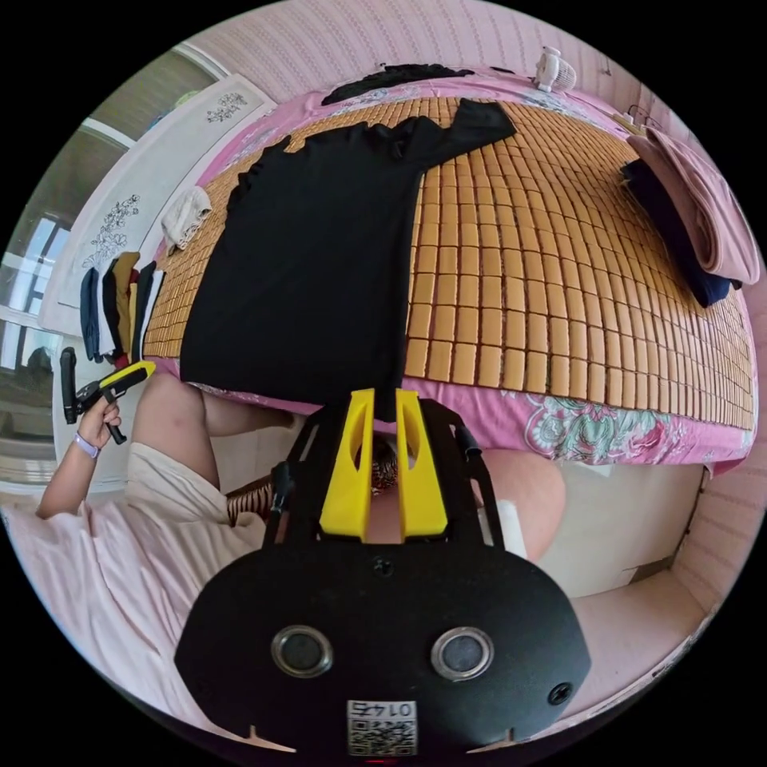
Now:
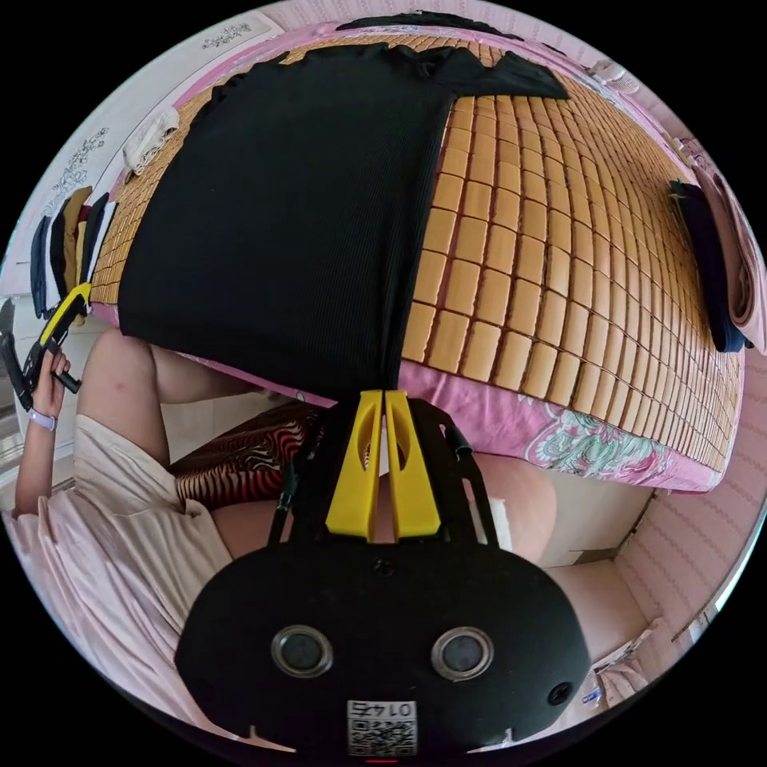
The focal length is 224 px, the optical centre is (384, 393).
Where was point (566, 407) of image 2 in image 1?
[544, 393]
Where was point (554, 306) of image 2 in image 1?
[515, 320]
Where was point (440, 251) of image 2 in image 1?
[426, 302]
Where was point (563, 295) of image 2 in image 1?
[521, 310]
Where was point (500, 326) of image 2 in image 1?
[475, 343]
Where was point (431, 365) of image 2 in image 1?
[430, 378]
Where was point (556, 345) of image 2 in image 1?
[522, 348]
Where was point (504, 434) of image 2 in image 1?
[500, 425]
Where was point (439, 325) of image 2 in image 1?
[432, 350]
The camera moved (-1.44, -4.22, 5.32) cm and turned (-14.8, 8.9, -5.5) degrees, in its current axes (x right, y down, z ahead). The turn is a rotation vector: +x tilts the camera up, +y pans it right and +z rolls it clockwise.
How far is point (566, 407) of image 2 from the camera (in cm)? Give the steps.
In image 1: (544, 393)
Lens distortion: too large to triangulate
Depth ≈ 12.6 cm
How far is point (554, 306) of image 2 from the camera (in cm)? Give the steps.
In image 1: (515, 320)
Lens distortion: too large to triangulate
Depth ≈ 11.6 cm
